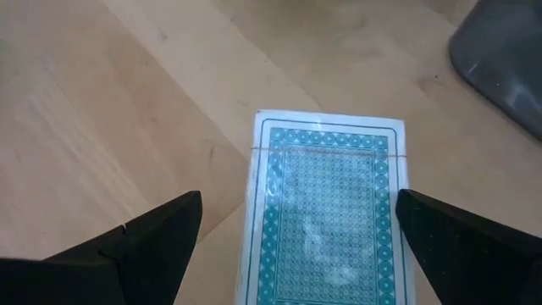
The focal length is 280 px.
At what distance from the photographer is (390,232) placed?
12.0 cm

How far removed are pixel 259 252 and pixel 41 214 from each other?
0.332 feet

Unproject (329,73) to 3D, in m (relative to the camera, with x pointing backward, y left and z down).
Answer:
(-0.142, -0.029, -0.042)

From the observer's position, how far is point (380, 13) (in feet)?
0.497

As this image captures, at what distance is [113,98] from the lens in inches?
5.48

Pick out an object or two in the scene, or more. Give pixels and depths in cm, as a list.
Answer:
- teal-backed card deck (326,211): 12.1 cm
- table (101,110): 13.8 cm

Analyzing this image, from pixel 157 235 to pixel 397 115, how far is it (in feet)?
0.391

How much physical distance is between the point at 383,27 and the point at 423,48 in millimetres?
24

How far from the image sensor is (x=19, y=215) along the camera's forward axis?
124mm

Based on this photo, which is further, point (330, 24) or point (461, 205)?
point (330, 24)

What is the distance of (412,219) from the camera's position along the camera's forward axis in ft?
0.316

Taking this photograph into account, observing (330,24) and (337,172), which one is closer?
(337,172)

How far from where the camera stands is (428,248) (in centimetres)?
8.8

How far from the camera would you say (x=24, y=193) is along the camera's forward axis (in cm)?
12.7

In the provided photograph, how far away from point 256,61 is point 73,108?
96mm

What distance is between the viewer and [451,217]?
7.8 cm

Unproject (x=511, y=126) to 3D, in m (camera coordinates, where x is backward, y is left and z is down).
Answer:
(-0.133, -0.117, -0.013)
